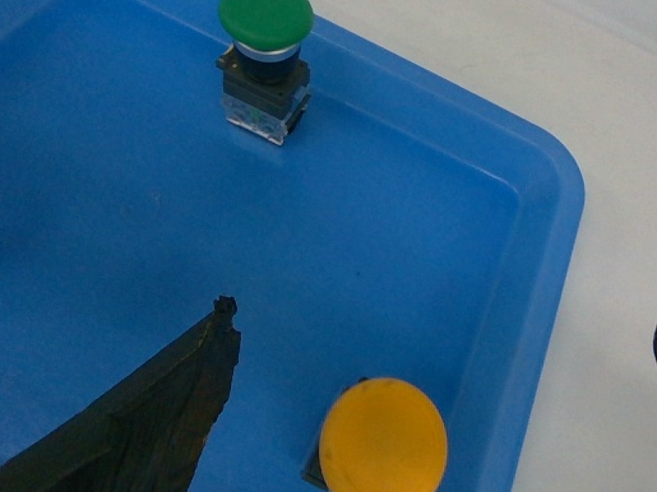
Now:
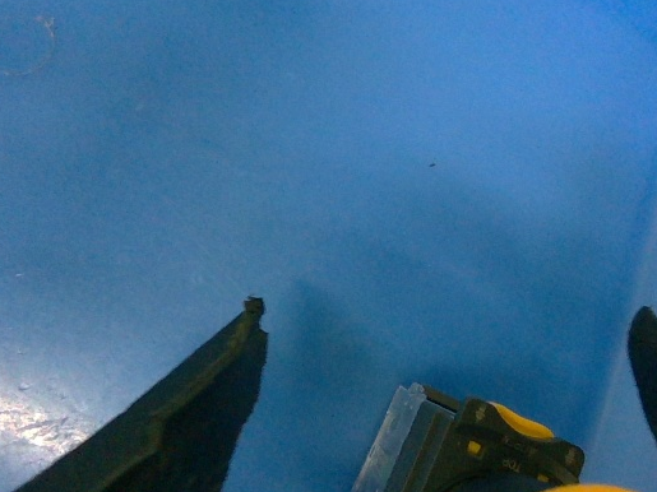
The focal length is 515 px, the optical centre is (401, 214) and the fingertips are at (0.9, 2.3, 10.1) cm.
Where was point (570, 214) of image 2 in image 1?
[439, 296]
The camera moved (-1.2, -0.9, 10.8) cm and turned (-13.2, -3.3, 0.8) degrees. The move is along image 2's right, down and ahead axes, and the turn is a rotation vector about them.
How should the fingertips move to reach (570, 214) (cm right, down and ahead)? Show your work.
In image 1: (439, 296)
Lens distortion: small
Corrected for the turn = (439, 296) rotated by (13.2, 3.3, -0.8) degrees = (469, 176)
Shift in x = 469 - 570 = -101 px
Pixels from centre = 469 - 401 = 68 px
Depth = (focal length · move right - pixels from centre · move ahead) / shift = (515 · (-1.2) - 68 · 10.8) / (-101) = (-618 - 734.4) / (-101) = -1352.4 / (-101) = 13.4 cm
Right of the camera = (x - centre x) · depth / focal length = (570 - 401) · 13.4 / 515 = 4.4 cm
Down from the camera = (y - centre y) · depth / focal length = (214 - 214) · 13.4 / 515 = 0.0 cm
Offset = (right, down, depth) - fingertips = (4.4, 0.0, 13.4) - (0.9, 2.3, 10.1) = (3.5, -2.3, 3.3) cm
Between the fingers? no
